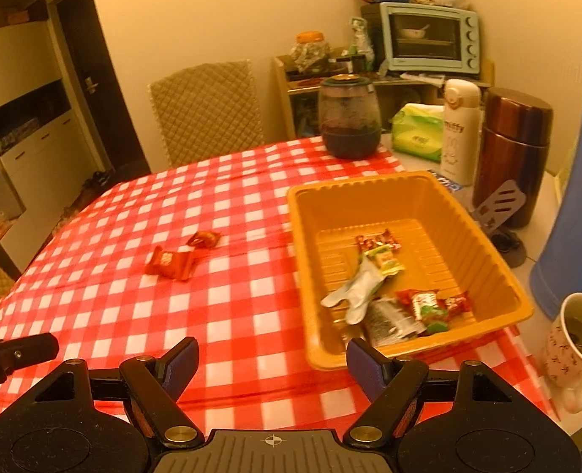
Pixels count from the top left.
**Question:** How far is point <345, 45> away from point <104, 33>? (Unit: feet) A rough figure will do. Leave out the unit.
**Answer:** 4

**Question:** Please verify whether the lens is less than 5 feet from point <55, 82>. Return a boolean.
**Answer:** false

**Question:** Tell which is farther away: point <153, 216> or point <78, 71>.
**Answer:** point <78, 71>

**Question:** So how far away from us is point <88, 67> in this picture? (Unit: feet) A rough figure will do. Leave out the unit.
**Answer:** 8

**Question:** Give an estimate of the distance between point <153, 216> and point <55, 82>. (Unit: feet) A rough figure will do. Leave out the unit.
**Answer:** 10

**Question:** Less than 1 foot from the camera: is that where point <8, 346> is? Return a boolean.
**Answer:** true

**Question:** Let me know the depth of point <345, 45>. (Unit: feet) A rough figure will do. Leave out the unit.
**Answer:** 4

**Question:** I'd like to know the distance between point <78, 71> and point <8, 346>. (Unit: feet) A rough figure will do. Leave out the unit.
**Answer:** 11

